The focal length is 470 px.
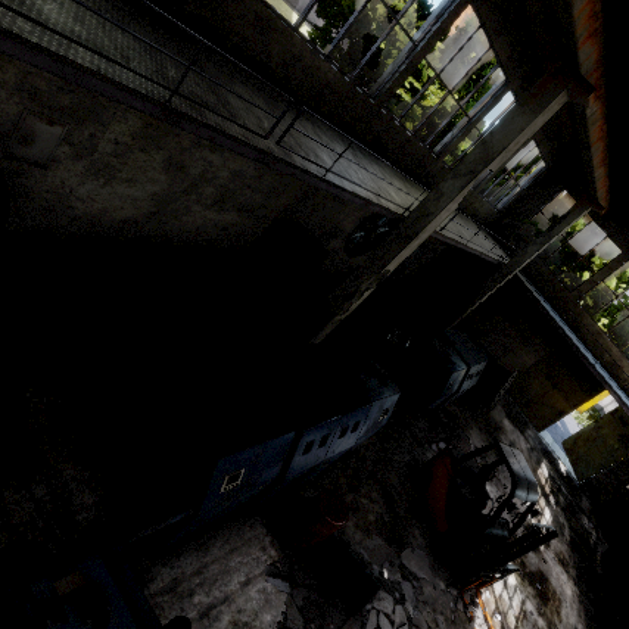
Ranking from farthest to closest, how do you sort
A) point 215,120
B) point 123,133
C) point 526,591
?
point 526,591, point 123,133, point 215,120

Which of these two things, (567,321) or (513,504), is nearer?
(513,504)

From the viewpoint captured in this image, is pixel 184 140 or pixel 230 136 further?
pixel 184 140

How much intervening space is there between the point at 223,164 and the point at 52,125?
2.98 metres

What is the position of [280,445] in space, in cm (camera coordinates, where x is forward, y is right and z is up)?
(634, -43, -180)

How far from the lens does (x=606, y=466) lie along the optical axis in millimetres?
18862

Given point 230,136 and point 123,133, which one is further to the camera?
point 123,133

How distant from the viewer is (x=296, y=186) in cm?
1140

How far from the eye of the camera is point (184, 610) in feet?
18.5

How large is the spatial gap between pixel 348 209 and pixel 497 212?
1026 cm

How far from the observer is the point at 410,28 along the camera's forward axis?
18922 mm

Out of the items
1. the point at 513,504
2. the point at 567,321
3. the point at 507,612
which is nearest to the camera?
the point at 513,504

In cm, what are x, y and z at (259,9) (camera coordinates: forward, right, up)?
(762, -72, 441)

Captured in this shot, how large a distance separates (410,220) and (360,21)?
1300 cm

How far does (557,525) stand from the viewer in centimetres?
1476

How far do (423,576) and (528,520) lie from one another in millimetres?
6717

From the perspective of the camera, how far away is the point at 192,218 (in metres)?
10.4

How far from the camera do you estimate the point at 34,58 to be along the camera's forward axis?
165 inches

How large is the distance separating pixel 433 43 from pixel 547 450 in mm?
17037

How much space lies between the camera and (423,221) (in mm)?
9492

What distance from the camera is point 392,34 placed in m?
17.7

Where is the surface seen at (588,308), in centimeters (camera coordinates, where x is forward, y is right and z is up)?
(3925, 2428, 48)

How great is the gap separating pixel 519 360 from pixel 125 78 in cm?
1997
